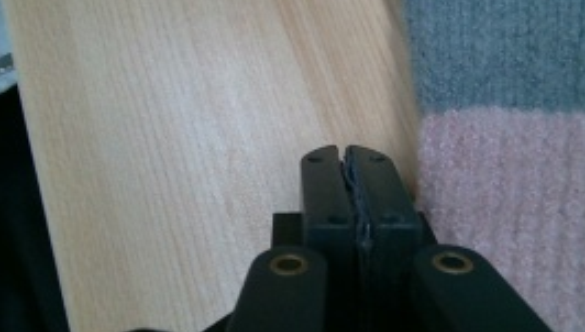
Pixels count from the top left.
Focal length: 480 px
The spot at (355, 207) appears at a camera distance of 8.1 centimetres.
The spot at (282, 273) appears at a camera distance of 6.7 centimetres.
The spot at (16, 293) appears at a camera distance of 13.7 centimetres.
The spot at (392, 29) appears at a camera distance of 12.1 centimetres.
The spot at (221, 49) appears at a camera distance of 13.2 centimetres.
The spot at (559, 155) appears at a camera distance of 9.7 centimetres.
